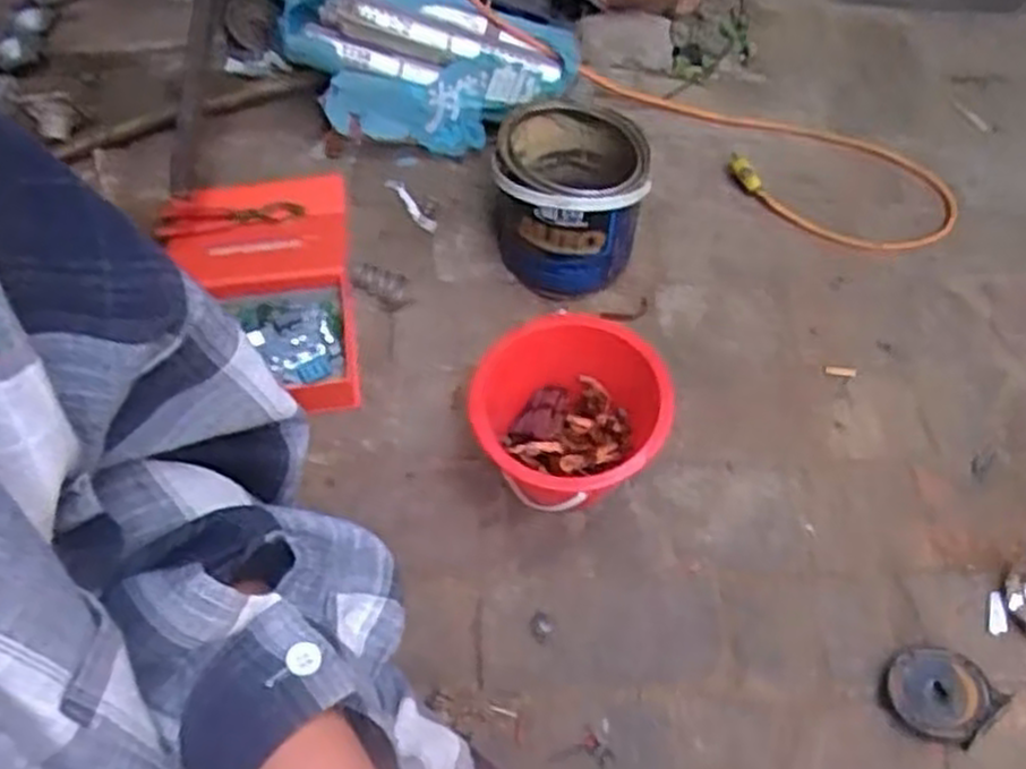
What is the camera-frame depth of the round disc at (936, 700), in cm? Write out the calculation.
Edge pixels: (885, 692), (988, 692)
Actual size across the view ≈ 9.1 cm
Size in pixels = 988 − 885 = 103 px
Focal length ≈ 880 px
Distance from the camera = focal length × actual size ÷ size in pixels = 880 × 9.1 ÷ 103 = 77.7 cm
